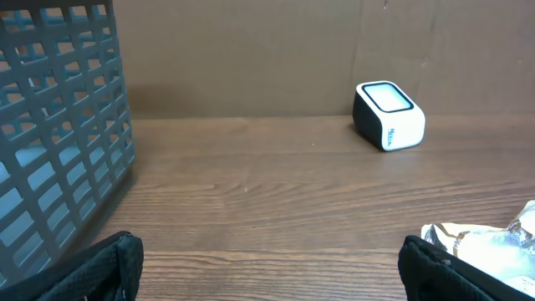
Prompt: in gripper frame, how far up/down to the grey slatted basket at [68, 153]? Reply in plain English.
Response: The gripper's vertical error to the grey slatted basket at [68, 153], expressed in its own frame, is 0.044 metres down.

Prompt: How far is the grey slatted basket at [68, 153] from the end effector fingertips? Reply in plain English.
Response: Measured at the fingertips, my distance to the grey slatted basket at [68, 153] is 0.255 metres.

